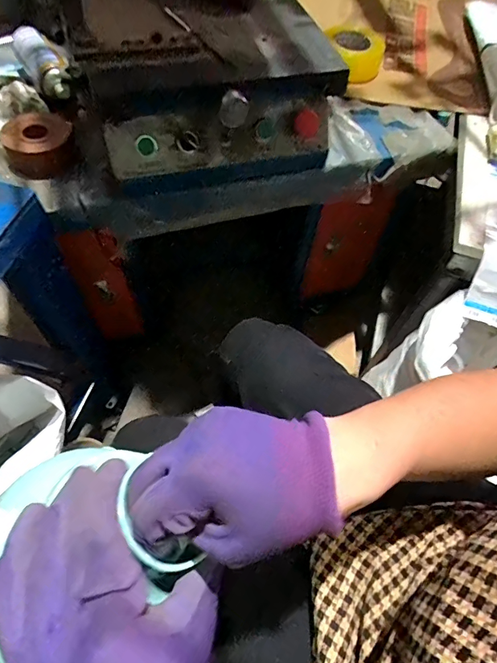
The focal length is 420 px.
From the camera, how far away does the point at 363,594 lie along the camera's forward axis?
0.37 meters

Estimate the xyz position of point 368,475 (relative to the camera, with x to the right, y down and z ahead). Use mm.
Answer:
(69, 83, 243)

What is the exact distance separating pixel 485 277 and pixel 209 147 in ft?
1.47

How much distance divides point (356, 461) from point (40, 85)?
78.4 centimetres

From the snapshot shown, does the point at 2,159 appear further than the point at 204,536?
Yes

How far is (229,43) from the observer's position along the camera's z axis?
560mm

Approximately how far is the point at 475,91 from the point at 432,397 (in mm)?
751

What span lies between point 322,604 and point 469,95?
0.88 m

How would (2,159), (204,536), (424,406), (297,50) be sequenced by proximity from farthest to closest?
1. (2,159)
2. (297,50)
3. (424,406)
4. (204,536)

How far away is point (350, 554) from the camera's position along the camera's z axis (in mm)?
395

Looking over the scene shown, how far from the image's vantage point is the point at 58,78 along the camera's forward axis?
2.250 feet

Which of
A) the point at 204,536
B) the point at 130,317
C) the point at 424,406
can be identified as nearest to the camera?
the point at 204,536

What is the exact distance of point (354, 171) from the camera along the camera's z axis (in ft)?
2.45

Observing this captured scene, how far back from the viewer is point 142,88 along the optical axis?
575 mm

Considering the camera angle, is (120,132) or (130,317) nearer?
(120,132)

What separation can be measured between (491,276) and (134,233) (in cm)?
57.0

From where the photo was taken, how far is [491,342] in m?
0.73

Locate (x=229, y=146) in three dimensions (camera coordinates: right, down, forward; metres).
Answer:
(-0.028, -0.274, 0.620)

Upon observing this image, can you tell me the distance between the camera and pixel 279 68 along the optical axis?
0.56m

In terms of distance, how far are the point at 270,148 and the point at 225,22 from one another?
177 millimetres

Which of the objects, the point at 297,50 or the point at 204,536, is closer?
the point at 204,536

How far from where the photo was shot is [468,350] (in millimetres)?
748

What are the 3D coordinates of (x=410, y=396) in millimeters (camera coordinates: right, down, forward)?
(119, 48, 309)
